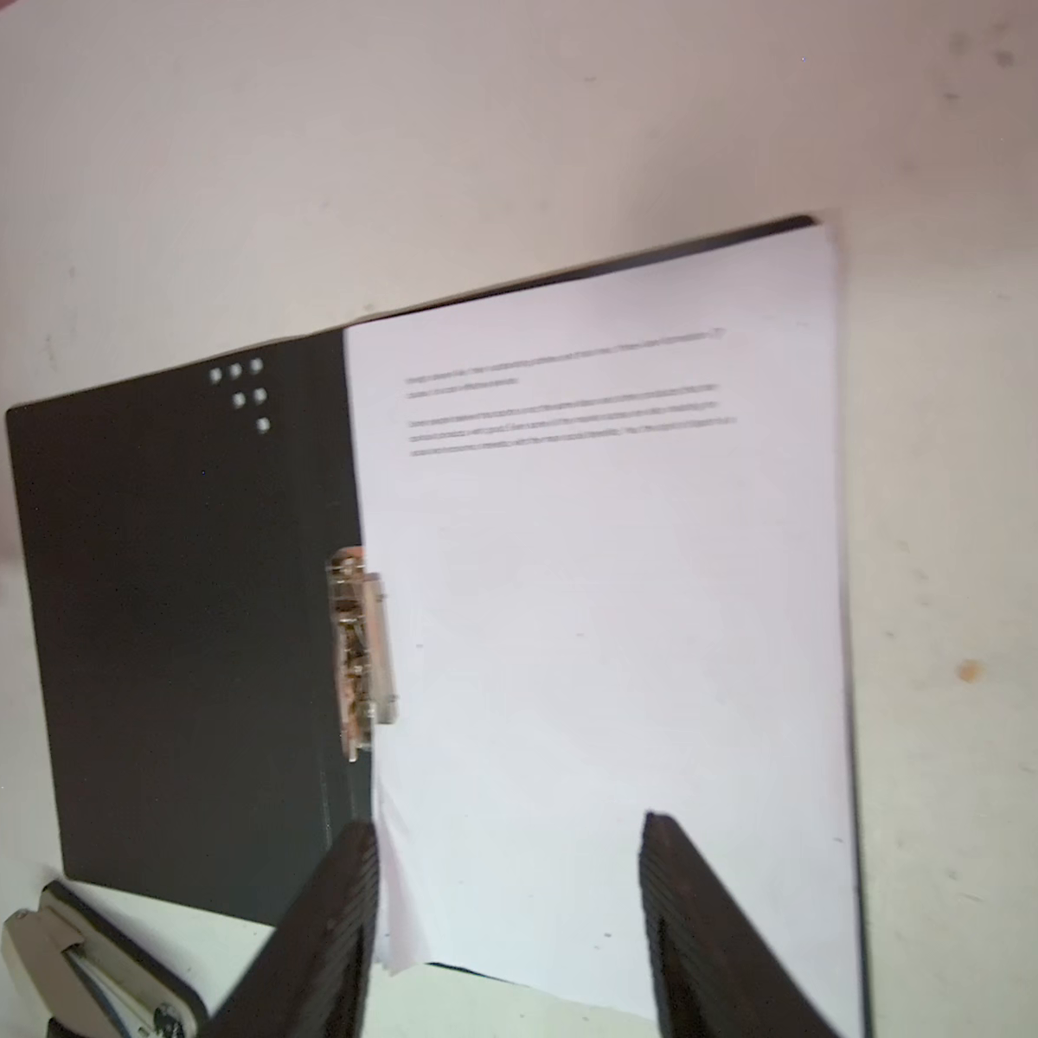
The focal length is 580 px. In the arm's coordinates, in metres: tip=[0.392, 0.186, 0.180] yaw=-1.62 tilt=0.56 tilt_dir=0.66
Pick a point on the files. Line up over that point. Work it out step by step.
Files: at (601, 585)
Spot straight below the gripper: (646, 622)
Gap right in the image ≈ -0.019 m
Gap up in the image ≈ 0.014 m
Image right, in the arm's axes = (cos(yaw), sin(yaw)) = (cos(-1.62), sin(-1.62)) = (-0.049, -0.999)
Image up, in the arm's axes = (-sin(yaw), cos(yaw)) = (0.999, -0.049)
Move = gap right × image right + gap up × image up = -0.019 × (-0.049, -0.999) + 0.014 × (0.999, -0.049) = (0.015, 0.018) m
Target = tip + move = (0.392, 0.186) + (0.015, 0.018) = (0.407, 0.204) m
Length of the move = √(0.015² + 0.018²) = 0.023 m
Lined up before the move (within 0.02 m)? 0.023 ≥ 0.02, so no
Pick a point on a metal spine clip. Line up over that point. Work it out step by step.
Metal spine clip: at (359, 647)
Spot straight below the gripper: (646, 622)
Gap right in the image ≈ -0.144 m
Gap up in the image ≈ -0.023 m
Image right, in the arm's axes = (cos(yaw), sin(yaw)) = (cos(-1.62), sin(-1.62)) = (-0.049, -0.999)
Image up, in the arm's axes = (-sin(yaw), cos(yaw)) = (0.999, -0.049)
Move = gap right × image right + gap up × image up = -0.144 × (-0.049, -0.999) + (-0.023) × (0.999, -0.049) = (-0.016, 0.145) m
Target = tip + move = (0.392, 0.186) + (-0.016, 0.145) = (0.376, 0.331) m
Length of the move = √((-0.016)² + 0.145²) = 0.146 m
Lined up before the move (within 0.02 m)? 0.146 ≥ 0.02, so no
